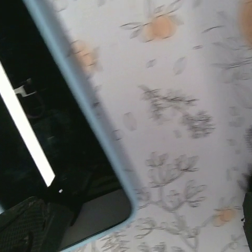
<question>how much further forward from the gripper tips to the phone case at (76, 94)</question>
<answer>54mm</answer>
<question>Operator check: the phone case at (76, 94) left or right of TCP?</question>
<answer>left</answer>
